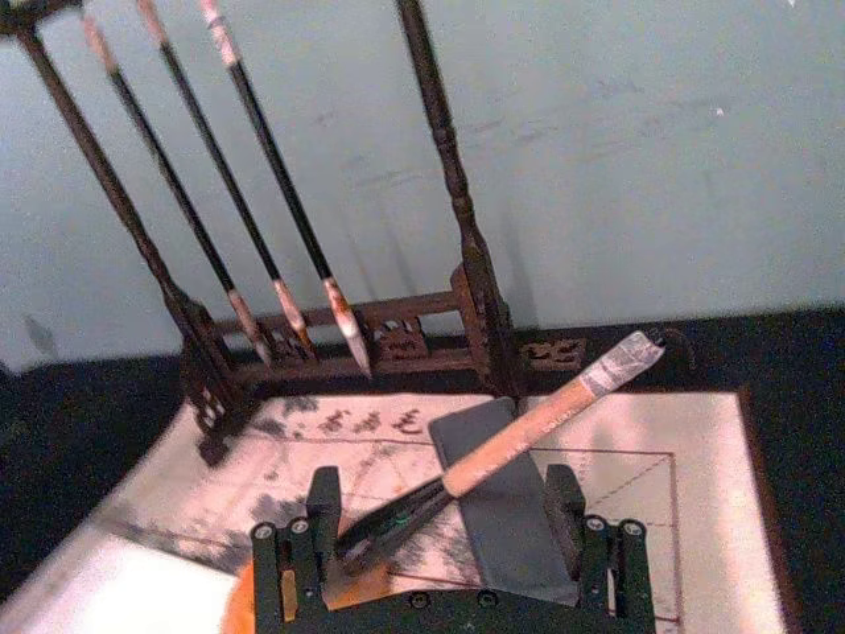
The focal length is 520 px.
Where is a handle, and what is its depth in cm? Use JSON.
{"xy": [635, 353], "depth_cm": 21.0}
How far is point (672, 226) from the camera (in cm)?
38.2
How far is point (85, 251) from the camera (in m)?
0.631
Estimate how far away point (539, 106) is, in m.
0.365
